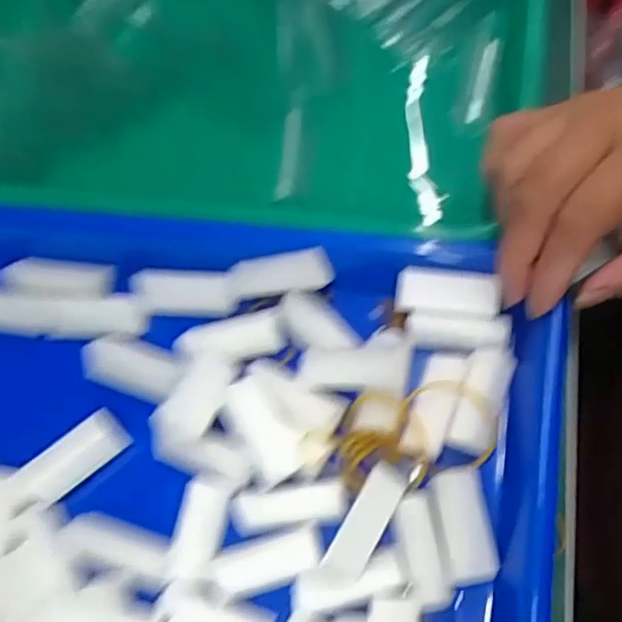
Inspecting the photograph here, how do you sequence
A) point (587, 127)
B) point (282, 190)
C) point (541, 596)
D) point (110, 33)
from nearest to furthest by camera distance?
point (541, 596)
point (587, 127)
point (282, 190)
point (110, 33)

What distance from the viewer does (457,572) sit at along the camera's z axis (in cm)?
21.6

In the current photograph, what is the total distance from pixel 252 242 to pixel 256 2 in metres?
0.165

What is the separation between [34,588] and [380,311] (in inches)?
7.66

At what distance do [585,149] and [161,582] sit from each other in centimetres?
24.9

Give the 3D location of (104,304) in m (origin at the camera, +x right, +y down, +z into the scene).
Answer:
(-0.097, 0.000, 0.301)

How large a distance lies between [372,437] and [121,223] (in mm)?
161

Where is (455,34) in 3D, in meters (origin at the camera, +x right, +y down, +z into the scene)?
(0.084, -0.151, 0.343)

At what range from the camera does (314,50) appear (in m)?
0.360

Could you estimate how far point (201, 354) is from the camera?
280 millimetres

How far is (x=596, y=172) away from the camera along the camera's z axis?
0.219 metres

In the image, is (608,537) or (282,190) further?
(282,190)

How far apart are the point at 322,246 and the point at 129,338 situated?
10.9 centimetres

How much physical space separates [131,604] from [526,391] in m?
0.194

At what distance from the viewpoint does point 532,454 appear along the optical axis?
0.772 feet

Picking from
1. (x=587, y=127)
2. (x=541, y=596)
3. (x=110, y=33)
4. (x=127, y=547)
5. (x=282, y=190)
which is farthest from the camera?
(x=110, y=33)

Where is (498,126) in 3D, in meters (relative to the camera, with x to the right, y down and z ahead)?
(0.086, -0.081, 0.266)

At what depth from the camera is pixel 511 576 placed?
8.39 inches

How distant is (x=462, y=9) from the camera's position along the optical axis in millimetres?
338

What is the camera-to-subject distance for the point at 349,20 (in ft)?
1.194

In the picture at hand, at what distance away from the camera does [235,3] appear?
1.227 ft

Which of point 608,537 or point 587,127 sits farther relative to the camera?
point 608,537

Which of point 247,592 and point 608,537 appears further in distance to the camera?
point 608,537
